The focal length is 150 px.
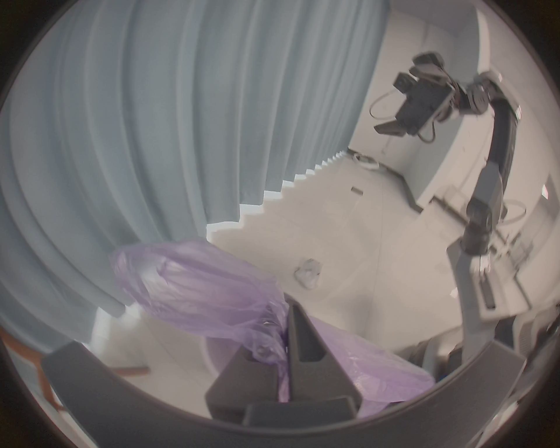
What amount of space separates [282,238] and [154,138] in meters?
0.644

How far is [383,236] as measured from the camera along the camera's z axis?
898mm

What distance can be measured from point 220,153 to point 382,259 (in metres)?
0.955

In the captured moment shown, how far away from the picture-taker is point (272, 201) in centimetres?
94.9

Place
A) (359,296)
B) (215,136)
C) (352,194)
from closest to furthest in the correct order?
(215,136)
(359,296)
(352,194)

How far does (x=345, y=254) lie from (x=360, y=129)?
2352 millimetres

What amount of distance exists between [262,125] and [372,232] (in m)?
0.905

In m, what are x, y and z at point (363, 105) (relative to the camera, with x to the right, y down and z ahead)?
(1.317, -1.871, 1.760)

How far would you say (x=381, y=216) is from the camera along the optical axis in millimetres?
1080

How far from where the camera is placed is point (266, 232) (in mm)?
756

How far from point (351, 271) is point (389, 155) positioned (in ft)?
7.938

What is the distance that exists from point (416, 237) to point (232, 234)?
1.379 m

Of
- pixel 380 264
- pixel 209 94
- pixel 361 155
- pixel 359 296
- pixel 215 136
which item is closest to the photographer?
pixel 209 94

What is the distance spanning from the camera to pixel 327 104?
0.901 meters

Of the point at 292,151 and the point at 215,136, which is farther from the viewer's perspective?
the point at 292,151

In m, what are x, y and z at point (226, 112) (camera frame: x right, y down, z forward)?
(-0.165, -0.357, 0.390)

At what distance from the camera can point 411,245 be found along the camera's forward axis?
0.890m

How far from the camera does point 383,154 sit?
6.705 ft

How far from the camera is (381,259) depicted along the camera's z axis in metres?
0.748

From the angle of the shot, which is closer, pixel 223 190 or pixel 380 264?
pixel 223 190

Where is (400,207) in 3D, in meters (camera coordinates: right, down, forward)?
(1.256, -0.189, 1.294)

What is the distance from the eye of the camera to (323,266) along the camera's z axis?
666mm

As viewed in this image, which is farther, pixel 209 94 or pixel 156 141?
pixel 209 94
